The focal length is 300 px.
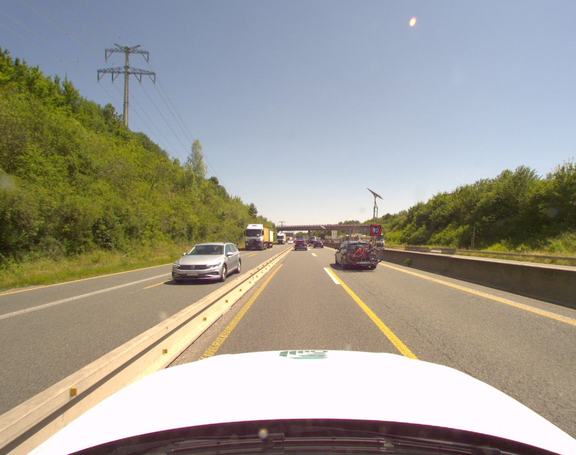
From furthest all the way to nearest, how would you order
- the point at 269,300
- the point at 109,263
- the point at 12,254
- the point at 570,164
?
the point at 570,164 > the point at 109,263 > the point at 12,254 > the point at 269,300

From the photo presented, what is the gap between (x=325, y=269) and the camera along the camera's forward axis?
1498 cm

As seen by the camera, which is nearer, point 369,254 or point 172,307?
point 172,307

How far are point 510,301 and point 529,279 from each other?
1.68 meters

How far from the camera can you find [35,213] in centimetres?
1361

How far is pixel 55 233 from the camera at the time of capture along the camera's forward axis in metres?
16.7

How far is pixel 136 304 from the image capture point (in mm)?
7340

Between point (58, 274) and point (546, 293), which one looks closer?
point (546, 293)

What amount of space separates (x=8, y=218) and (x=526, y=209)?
55.8 m

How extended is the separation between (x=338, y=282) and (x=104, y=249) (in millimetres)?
16212

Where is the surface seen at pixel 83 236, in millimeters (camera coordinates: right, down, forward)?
(-11893, 546, 18047)

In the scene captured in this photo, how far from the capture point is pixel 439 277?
1133 cm

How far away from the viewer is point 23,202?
1270cm

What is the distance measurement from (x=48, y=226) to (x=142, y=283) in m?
7.35

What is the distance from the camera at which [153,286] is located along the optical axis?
10.4 metres

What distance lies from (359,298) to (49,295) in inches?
343

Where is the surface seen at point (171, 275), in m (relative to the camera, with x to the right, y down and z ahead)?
(-5.12, 2.12, 13.46)

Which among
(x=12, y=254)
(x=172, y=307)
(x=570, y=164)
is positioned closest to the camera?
(x=172, y=307)

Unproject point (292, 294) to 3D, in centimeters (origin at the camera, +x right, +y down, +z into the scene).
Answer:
(16, 185, 824)

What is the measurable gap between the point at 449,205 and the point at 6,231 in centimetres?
7189

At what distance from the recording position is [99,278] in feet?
41.0

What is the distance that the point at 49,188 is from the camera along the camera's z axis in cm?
1684

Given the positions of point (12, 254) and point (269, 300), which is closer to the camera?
point (269, 300)
